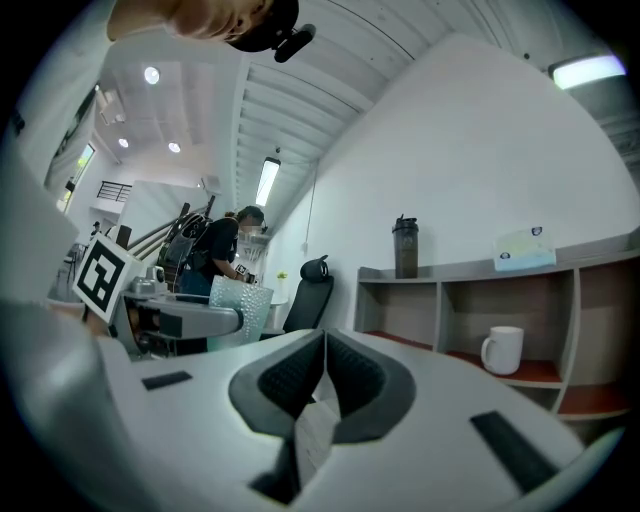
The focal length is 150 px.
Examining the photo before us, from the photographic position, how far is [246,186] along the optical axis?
2559 mm

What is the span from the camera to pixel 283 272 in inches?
70.46

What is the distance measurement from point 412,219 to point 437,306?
295 millimetres

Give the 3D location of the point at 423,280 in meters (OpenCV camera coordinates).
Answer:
(0.263, 0.069, 0.353)

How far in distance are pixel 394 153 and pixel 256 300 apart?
93.3 centimetres

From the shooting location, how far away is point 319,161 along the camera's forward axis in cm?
183.7

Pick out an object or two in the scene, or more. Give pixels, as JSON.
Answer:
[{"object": "cup", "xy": [507, 351]}, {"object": "shelf", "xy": [470, 275]}]

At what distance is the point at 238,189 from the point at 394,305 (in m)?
3.244

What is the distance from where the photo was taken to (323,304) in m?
0.775

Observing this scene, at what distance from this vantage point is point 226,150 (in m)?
1.488

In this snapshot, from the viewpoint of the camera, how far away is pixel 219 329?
0.115 meters

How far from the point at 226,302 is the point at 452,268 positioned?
558 mm

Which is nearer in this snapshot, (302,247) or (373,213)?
(373,213)

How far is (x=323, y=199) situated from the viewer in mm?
1427

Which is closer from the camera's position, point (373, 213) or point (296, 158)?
point (373, 213)

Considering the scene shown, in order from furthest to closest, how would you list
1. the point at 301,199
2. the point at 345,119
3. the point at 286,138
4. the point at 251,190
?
the point at 251,190, the point at 301,199, the point at 286,138, the point at 345,119

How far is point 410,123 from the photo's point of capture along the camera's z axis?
0.601m

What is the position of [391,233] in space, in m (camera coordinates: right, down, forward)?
(0.307, -0.093, 0.646)
